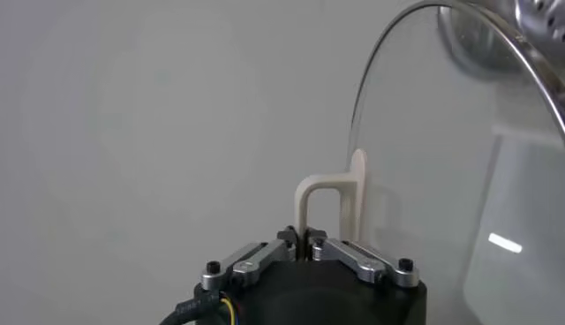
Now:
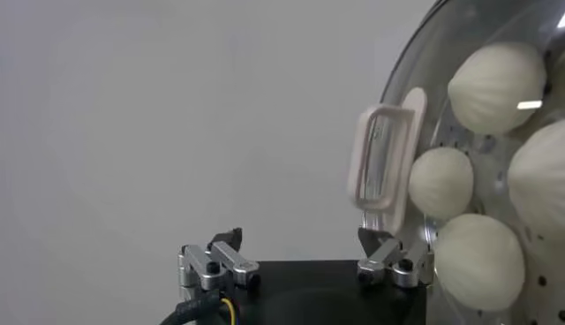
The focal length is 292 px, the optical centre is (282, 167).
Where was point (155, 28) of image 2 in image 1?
out of view
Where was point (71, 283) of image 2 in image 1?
[91, 149]
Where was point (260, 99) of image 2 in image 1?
out of view
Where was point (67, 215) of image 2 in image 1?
[75, 74]
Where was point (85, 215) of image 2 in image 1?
[93, 72]
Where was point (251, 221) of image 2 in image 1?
[279, 66]
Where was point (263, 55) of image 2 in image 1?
out of view
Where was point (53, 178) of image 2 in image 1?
[51, 30]
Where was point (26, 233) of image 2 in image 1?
[37, 97]
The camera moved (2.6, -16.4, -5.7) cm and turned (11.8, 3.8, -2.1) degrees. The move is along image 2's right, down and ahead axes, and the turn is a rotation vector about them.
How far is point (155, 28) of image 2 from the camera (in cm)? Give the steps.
In image 1: out of view, so can't triangulate
Depth ≈ 52.2 cm
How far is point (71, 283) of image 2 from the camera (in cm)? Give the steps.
In image 1: (91, 149)
Lens distortion: small
Corrected for the turn = (91, 149) rotated by (-11.8, -3.8, 2.1) degrees = (60, 202)
Shift in y = 202 - 283 = -81 px
Pixels from centre = 202 - 167 = 35 px
Depth = (focal length * move down - pixels from centre * move ahead) / shift = (292 * (-16.4) - 35 * (-5.7)) / (-81) = (-4788.8 - (-199.5)) / (-81) = -4589.3 / (-81) = 56.7 cm
